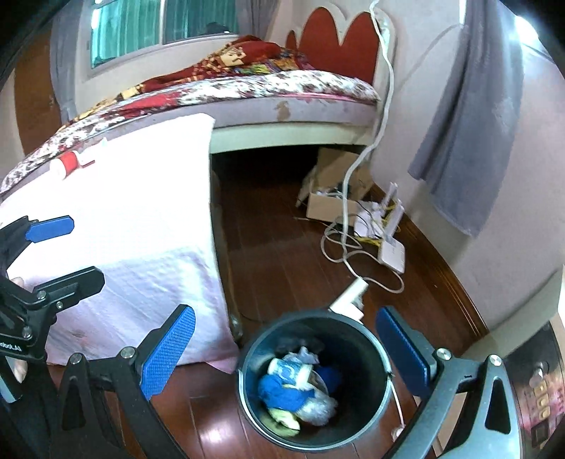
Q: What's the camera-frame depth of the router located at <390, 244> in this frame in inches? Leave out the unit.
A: 29
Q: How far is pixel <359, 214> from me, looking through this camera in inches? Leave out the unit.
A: 34
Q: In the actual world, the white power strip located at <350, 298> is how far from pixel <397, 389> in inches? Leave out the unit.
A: 12
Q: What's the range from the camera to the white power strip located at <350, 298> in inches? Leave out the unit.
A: 22
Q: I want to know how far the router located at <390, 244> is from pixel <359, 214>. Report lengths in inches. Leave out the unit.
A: 7
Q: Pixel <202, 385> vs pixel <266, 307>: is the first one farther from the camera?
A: no
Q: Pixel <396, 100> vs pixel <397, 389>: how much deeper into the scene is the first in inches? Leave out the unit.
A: 10
